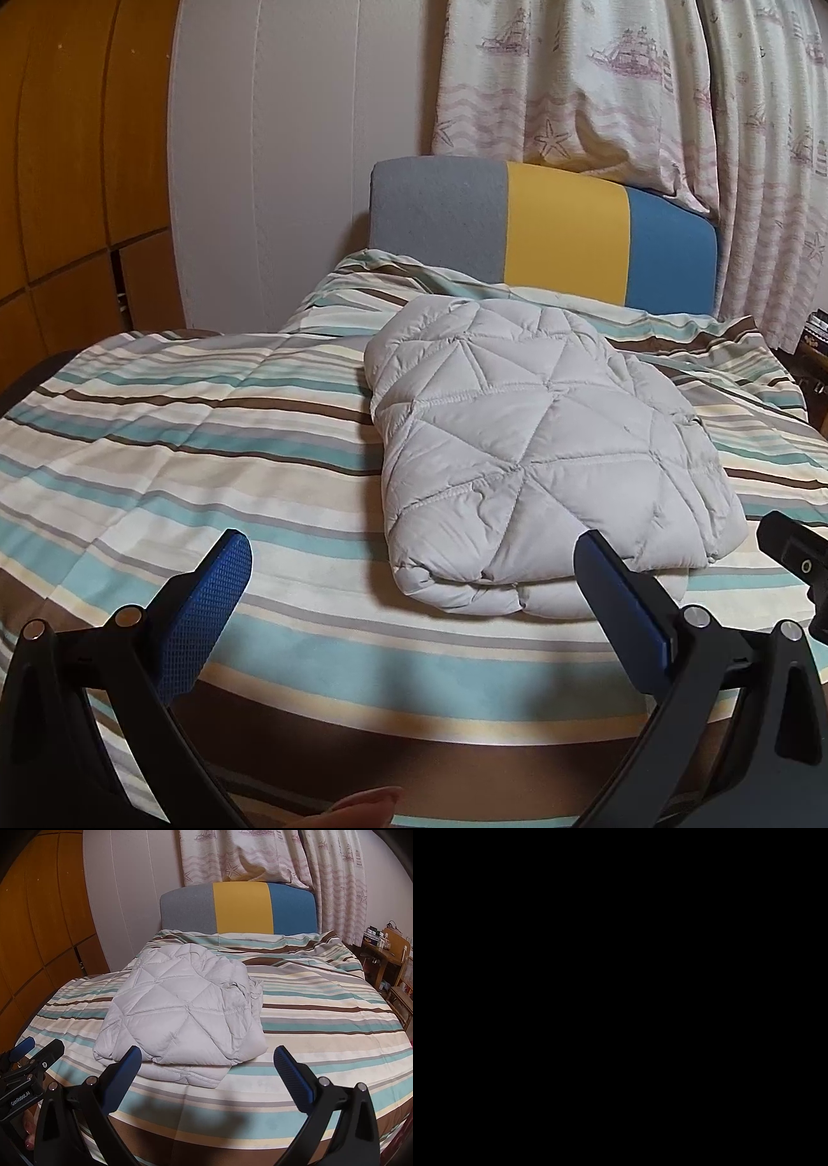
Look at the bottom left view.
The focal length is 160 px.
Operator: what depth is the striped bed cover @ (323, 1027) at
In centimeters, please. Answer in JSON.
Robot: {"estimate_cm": 28}
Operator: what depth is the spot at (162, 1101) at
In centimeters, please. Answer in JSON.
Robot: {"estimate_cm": 20}
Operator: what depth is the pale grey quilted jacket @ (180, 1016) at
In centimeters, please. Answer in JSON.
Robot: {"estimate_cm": 22}
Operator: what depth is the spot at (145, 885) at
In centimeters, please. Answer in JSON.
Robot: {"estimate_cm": 108}
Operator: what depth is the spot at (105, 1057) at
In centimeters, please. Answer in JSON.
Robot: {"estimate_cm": 21}
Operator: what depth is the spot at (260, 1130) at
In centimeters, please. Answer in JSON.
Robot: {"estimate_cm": 15}
